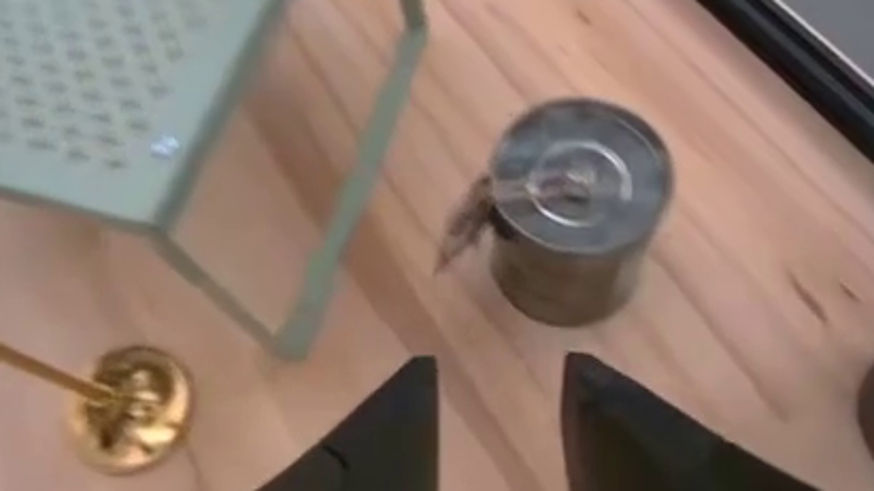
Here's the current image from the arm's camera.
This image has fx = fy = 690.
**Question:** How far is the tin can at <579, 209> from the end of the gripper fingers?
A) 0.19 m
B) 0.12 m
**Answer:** A) 0.19 m

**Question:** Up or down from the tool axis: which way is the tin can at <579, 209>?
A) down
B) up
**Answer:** A) down

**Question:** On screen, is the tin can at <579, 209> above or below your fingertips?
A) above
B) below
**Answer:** A) above

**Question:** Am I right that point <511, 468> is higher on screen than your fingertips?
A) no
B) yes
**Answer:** A) no

